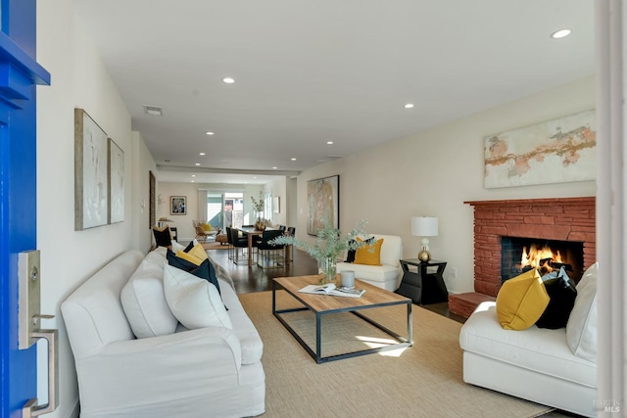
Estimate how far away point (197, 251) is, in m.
3.33
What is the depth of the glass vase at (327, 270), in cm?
367.8
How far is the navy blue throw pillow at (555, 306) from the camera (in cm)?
229.1
